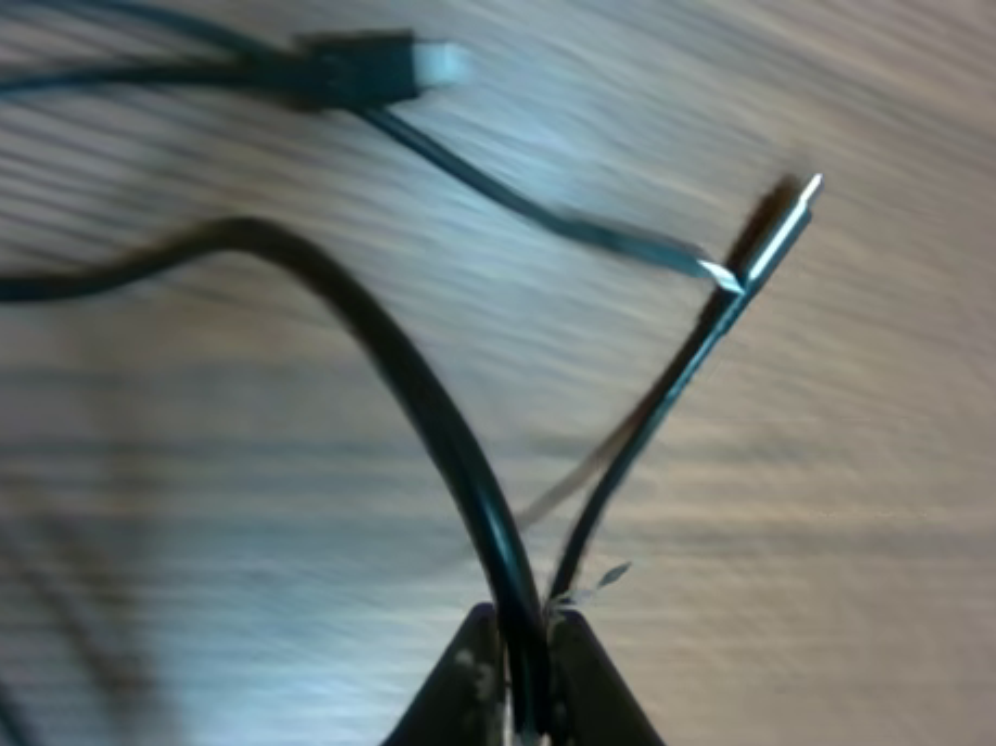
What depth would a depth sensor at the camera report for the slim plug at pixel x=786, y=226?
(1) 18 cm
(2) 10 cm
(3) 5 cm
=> 1
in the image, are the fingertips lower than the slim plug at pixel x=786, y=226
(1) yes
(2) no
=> 1
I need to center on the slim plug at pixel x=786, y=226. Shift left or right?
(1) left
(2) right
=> 2
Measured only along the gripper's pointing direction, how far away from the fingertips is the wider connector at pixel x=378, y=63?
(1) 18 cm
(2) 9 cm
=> 2
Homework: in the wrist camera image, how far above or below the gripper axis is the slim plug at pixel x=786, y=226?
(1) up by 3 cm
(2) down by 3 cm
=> 1
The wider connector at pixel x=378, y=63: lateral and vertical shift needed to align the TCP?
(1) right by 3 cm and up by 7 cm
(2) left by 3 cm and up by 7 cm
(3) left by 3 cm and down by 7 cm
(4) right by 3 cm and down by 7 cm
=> 2
